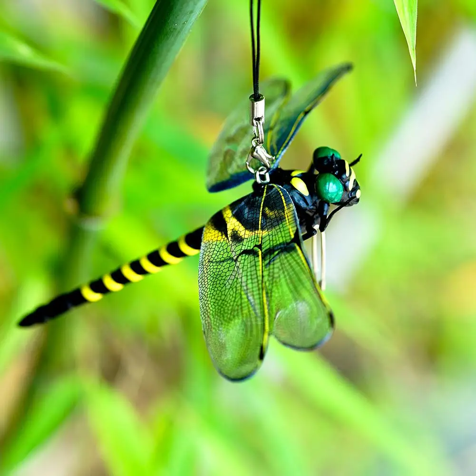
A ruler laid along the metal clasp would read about 3 centimetres.
